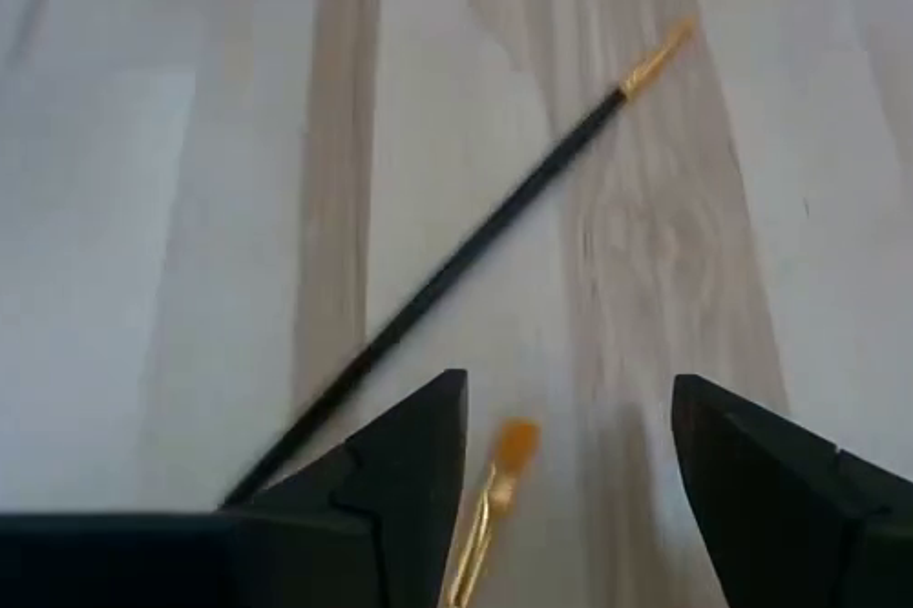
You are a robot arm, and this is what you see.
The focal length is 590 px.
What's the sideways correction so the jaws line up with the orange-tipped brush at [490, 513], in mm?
16 mm to the left.
